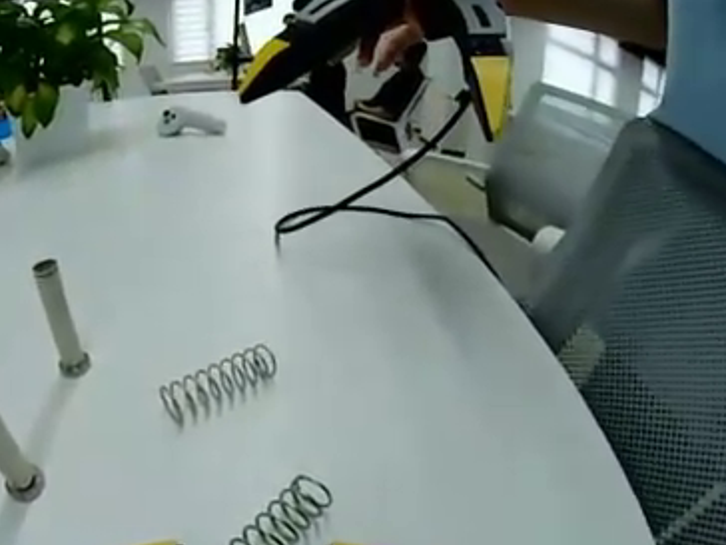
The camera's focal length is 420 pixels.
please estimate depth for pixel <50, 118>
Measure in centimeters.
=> Somewhere near 49.4 centimeters.
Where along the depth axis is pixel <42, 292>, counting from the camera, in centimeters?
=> It's roughly 13.9 centimeters from the lens.
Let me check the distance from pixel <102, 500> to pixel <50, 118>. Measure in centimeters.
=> Roughly 63.3 centimeters in a straight line.
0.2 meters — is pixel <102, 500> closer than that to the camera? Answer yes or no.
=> yes
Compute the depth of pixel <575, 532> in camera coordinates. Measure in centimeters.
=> Maybe 13.3 centimeters.
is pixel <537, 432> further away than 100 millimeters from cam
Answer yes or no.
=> yes
